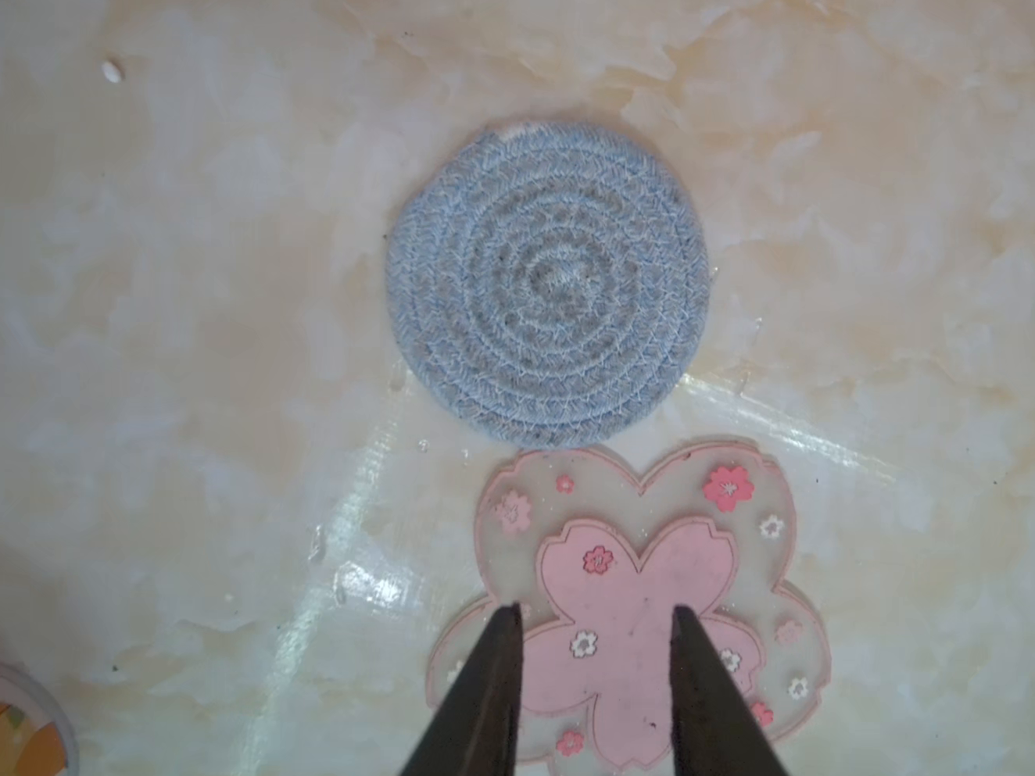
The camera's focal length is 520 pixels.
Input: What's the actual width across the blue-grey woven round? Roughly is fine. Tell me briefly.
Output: Best guess: 0.11 m.
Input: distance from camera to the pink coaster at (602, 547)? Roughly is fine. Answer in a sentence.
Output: The depth is 0.20 m.
